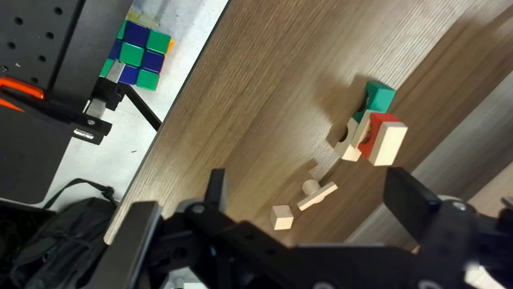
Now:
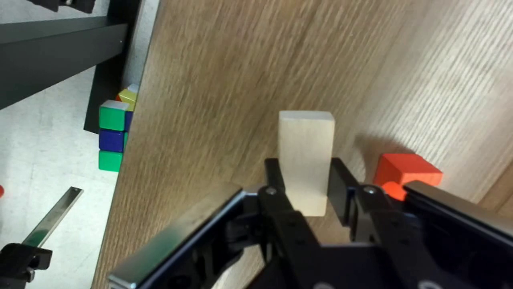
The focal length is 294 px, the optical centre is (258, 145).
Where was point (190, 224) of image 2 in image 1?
on the gripper
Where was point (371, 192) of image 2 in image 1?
on the gripper
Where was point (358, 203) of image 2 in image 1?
on the gripper
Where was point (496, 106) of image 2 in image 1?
[427, 26]
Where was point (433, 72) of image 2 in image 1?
out of view
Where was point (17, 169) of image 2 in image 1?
out of view
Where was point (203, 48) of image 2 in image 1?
out of view
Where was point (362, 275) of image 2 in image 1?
on the gripper
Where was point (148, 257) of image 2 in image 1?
on the gripper
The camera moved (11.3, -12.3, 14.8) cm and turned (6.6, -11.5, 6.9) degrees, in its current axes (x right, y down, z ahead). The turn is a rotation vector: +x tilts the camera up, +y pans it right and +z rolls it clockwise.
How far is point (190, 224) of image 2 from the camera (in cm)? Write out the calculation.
Match in image 1: it moves with the camera, so can't triangulate
Depth by eye: about 10.3 cm
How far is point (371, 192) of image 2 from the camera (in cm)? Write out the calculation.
Match in image 1: it moves with the camera, so can't triangulate
Depth by eye: about 12.7 cm
